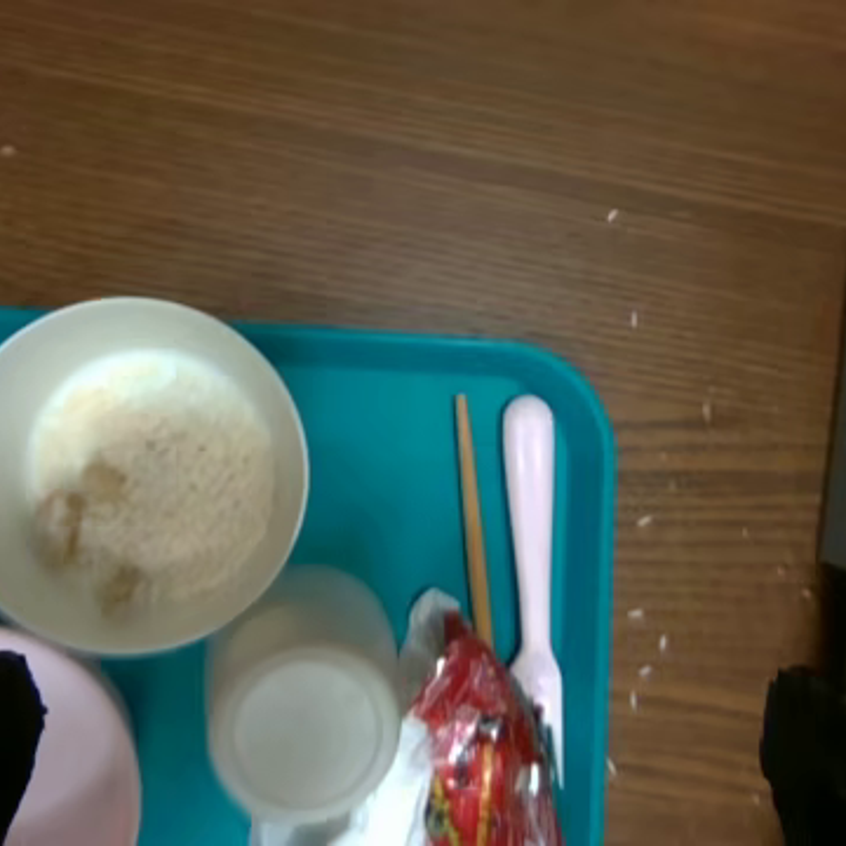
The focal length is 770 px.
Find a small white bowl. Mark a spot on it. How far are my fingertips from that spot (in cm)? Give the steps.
Where the fingertips would meet: pixel (396, 695), depth ≈ 9.5 cm
Small white bowl: pixel (102, 327), depth ≈ 27.0 cm
Ahead = object depth - fingertip depth = 27.0 - 9.5 = 17.5 cm
Right of the fingertips ≈ -10.6 cm
Down from the fingertips ≈ -6.8 cm
Total distance = √(ahead² + right² + down²) = √(17.5² + (-10.6)² + (-6.8)²) = 21.6 cm
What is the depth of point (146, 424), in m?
0.293
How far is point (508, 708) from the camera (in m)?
0.276
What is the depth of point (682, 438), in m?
0.338
